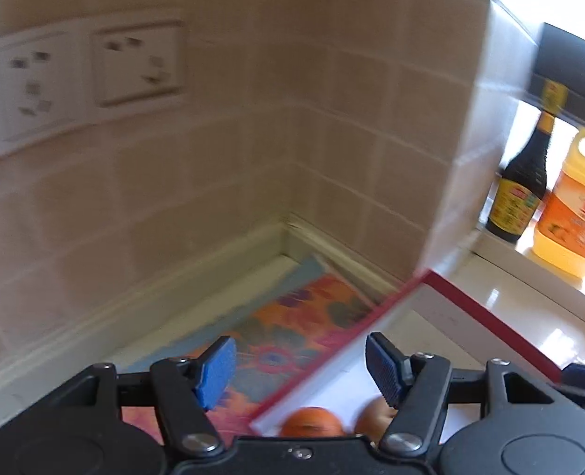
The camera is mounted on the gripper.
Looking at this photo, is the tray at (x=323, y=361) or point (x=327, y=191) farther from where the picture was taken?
Point (x=327, y=191)
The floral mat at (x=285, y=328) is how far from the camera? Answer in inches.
14.2 inches
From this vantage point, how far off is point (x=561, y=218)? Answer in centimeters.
41.7 centimeters
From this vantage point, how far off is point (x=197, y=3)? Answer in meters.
0.238 meters
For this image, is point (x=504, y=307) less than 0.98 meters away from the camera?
Yep
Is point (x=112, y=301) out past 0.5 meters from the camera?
Nope
